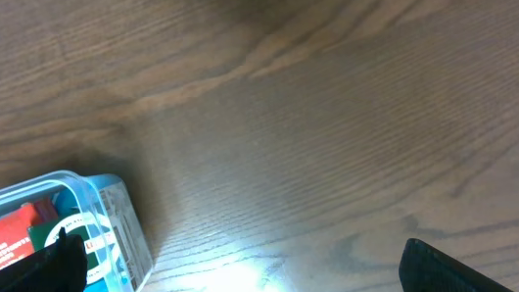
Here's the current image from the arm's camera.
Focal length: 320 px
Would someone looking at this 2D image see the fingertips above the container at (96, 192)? No.
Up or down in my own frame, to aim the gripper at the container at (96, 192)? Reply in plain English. For pointing at the container at (96, 192), the required vertical shift in the tool frame is down.
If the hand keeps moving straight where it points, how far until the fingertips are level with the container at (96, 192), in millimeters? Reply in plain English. The axial distance from the jaws to the container at (96, 192) is 139 millimetres.
